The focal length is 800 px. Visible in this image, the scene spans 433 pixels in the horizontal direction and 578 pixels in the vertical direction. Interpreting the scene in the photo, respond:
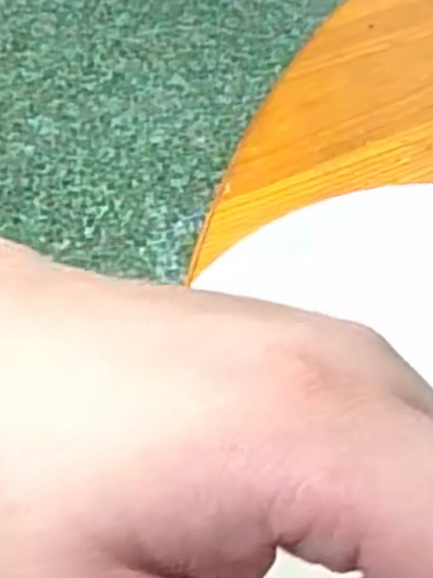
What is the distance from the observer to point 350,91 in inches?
19.90

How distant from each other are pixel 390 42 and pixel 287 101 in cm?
8.6

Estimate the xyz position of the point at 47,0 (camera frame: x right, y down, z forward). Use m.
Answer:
(-0.400, -0.689, 2.030)

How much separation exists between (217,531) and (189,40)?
186.5 cm

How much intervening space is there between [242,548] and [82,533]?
2.6cm

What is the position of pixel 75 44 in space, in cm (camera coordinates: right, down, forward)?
(-31.8, -55.5, 191.9)

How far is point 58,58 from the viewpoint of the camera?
1925 mm

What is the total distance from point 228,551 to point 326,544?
0.015m

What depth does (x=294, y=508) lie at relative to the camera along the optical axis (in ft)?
0.379

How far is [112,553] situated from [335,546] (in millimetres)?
35

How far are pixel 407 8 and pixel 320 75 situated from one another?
84 mm

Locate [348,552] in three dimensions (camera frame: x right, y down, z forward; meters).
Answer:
(0.020, 0.039, 0.116)

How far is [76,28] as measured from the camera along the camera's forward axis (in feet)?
6.467

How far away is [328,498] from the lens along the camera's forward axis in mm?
114

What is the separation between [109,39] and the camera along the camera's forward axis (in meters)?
1.942

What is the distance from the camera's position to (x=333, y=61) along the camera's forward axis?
526 millimetres

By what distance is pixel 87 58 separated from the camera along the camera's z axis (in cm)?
190.1

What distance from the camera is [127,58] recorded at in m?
1.902
